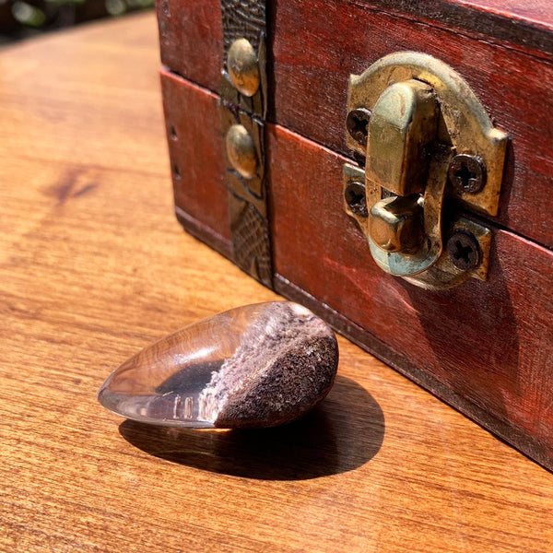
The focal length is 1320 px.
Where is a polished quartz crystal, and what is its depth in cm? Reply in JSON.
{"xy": [229, 371], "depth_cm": 20.3}
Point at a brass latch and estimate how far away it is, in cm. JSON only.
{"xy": [421, 170], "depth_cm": 19.9}
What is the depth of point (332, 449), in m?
0.207
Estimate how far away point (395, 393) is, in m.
0.222
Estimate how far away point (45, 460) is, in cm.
20.6
